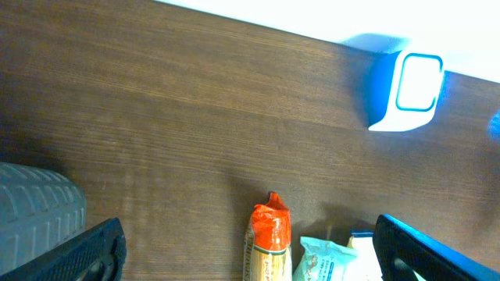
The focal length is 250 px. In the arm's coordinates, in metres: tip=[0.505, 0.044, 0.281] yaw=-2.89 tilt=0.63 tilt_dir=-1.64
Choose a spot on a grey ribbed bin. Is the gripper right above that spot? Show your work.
Grey ribbed bin: pixel (42, 199)
Where the gripper would land: (206, 189)
Error right in the picture: about -0.156 m
Error up in the picture: about -0.003 m
Picture right, in the arm's axes = (cos(yaw), sin(yaw)) = (cos(-2.89), sin(-2.89)) = (-0.969, -0.249)
Picture up, in the arm's axes = (-sin(yaw), cos(yaw)) = (0.249, -0.969)
Move = error right * picture right + error up * picture up = -0.156 * (-0.969, -0.249) + (-0.003) * (0.249, -0.969) = (0.150, 0.042) m
Goal = tip + move = (0.505, 0.044) + (0.150, 0.042) = (0.655, 0.086) m
Distance to move = sqrt(0.150^2 + 0.042^2) = 0.156 m
Lined up (within 0.02 m)? 0.156 >= 0.02, so no
